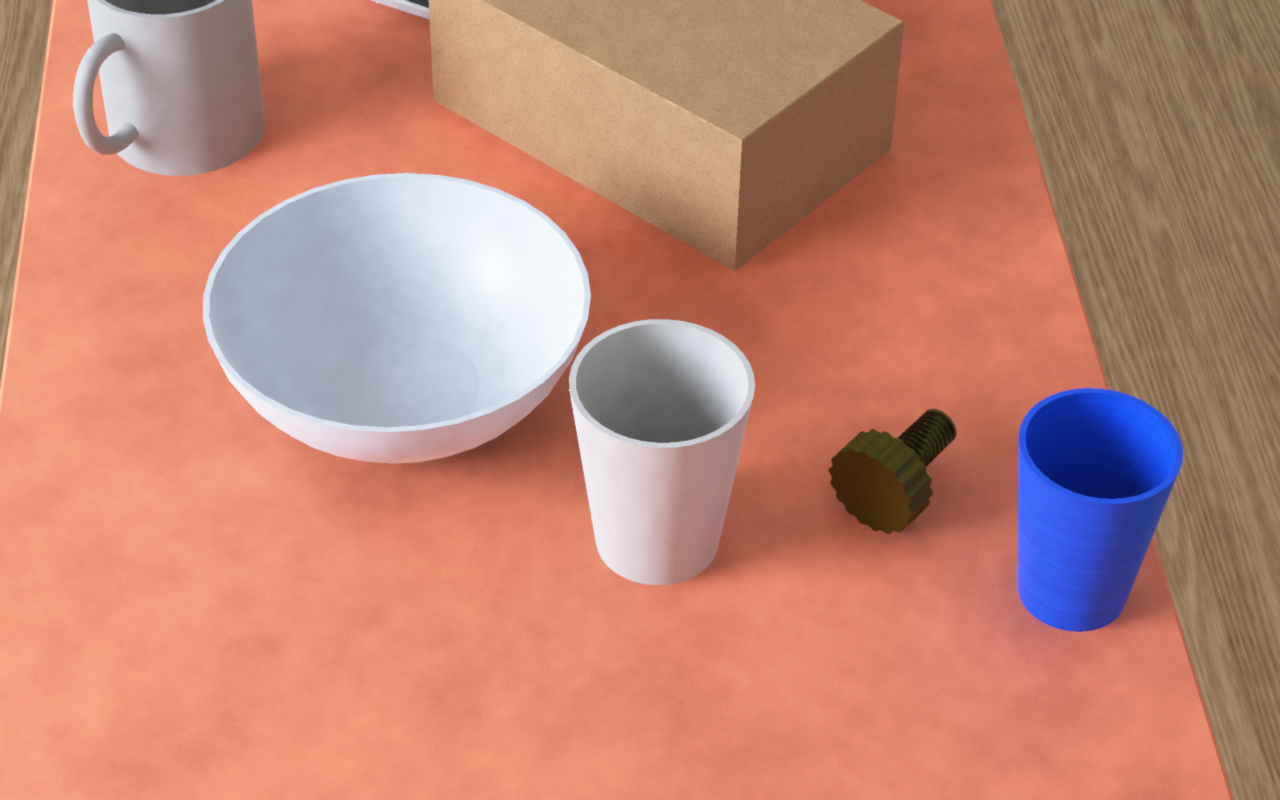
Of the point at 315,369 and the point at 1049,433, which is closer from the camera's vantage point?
the point at 1049,433

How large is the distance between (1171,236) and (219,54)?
1.516 meters

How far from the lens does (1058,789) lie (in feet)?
3.722

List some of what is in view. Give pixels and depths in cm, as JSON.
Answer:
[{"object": "cup", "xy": [1082, 533], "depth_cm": 114.3}, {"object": "bolt", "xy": [890, 472], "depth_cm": 121.0}]

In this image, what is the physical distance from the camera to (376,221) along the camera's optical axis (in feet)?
4.382

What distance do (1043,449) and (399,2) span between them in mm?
542

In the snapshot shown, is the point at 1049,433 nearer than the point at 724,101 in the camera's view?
Yes

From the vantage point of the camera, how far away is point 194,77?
4.539 feet

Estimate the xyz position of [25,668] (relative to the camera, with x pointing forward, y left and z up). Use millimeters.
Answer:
(1174, 277, -121)

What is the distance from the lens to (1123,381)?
253.0cm

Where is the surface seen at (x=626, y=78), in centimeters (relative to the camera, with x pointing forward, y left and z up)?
(135.1, 0.7, 16.7)

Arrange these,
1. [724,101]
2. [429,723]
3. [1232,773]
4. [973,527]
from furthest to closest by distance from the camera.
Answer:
[1232,773] > [724,101] > [973,527] > [429,723]

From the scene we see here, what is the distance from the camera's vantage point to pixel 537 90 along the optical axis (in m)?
1.406

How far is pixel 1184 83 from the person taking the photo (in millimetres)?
2875

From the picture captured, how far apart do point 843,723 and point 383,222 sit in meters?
0.369

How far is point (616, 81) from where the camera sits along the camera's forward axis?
1.357 meters

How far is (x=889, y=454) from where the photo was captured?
1.214m

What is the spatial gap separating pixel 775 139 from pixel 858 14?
0.332ft
